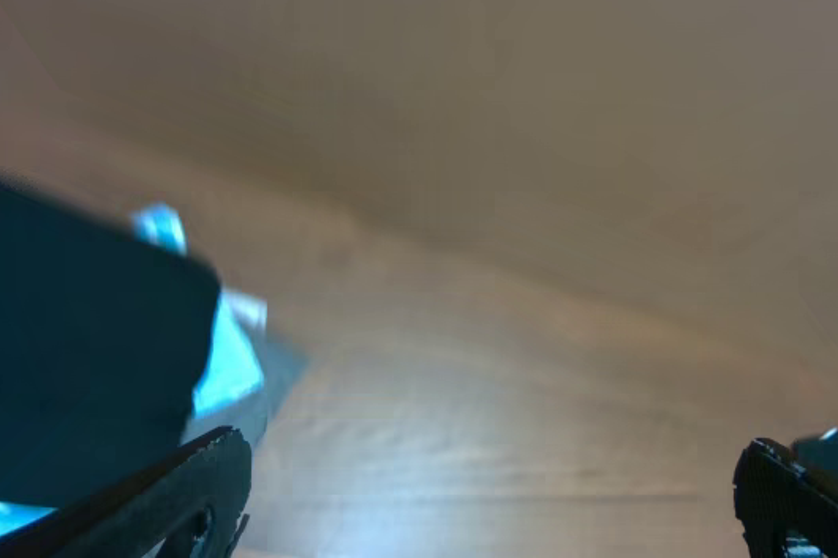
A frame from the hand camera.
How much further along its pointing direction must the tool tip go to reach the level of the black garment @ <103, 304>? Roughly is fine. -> Around 24 centimeters to go.
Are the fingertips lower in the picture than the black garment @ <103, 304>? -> Yes.
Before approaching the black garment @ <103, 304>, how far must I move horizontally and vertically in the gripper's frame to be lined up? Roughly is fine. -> It's 28 centimeters left and 10 centimeters down.
